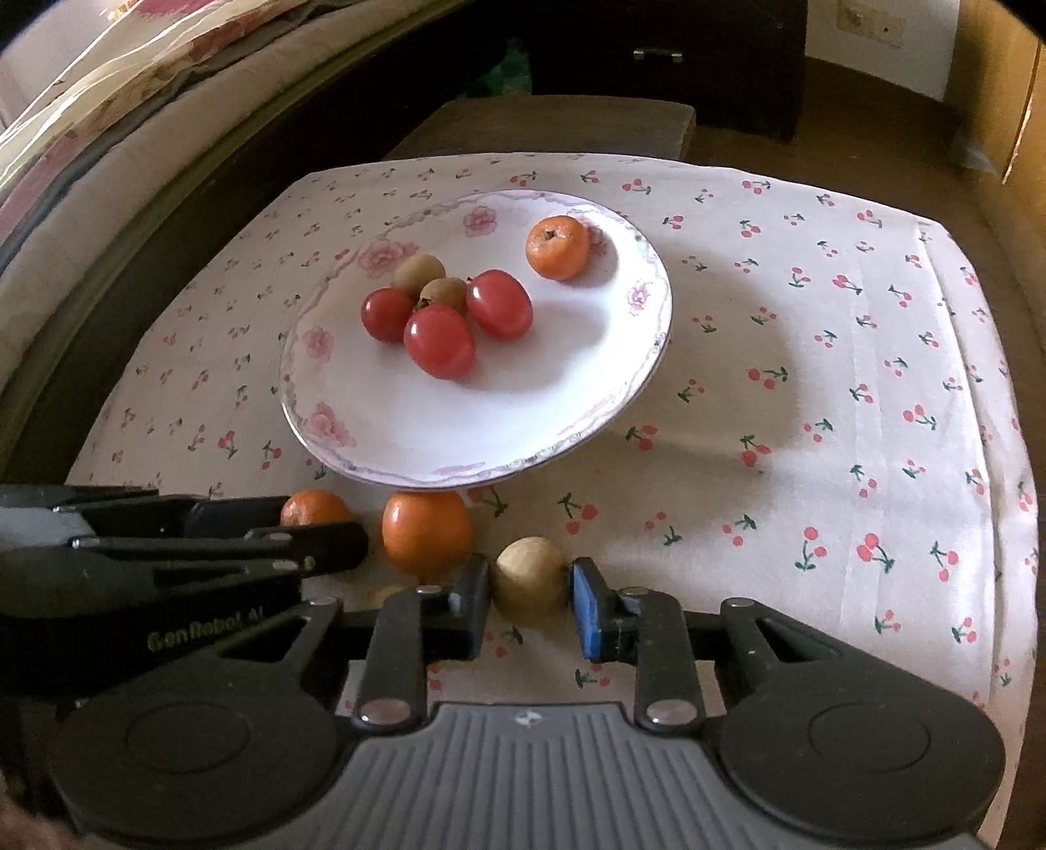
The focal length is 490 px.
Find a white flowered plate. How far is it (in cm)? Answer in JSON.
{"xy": [361, 405], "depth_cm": 22.3}
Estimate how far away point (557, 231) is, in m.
0.223
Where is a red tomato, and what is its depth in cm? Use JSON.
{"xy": [499, 302], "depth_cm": 21.3}
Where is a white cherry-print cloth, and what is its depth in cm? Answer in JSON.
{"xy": [818, 452], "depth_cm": 18.1}
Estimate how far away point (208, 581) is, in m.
0.091
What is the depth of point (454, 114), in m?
0.424
